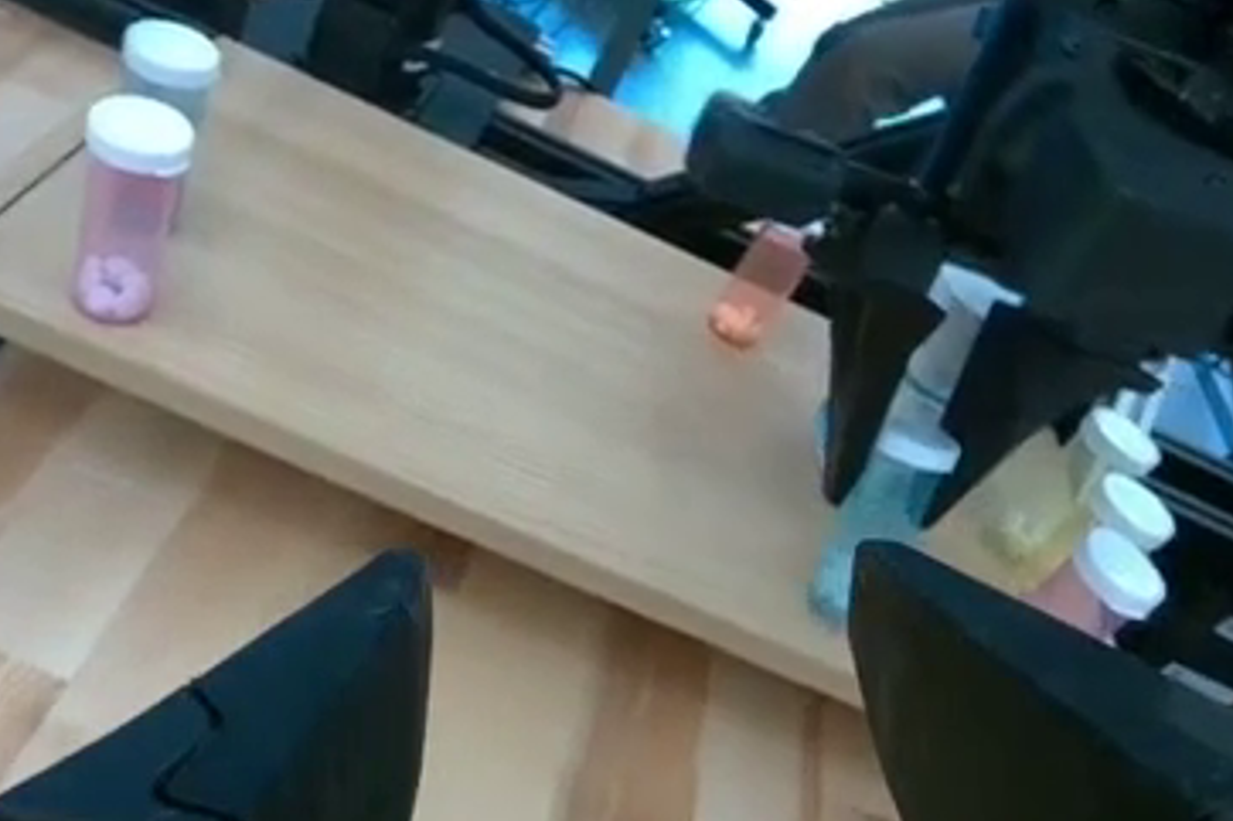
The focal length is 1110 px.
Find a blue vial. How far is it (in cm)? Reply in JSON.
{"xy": [917, 454], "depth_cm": 32.1}
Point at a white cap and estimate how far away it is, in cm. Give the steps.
Location: (137, 131)
Opposite edges: (87, 122), (192, 149)
Size in pixels = sqrt((192 - 87)^2 + (149 - 122)^2) = 108 px
Real size ≈ 2.6 cm
Depth = focal length * real size / size in pixels = 1110 * 2.6 / 108 = 26.7 cm
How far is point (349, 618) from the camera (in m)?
0.09
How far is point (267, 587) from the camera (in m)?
0.33
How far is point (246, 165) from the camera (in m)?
0.40
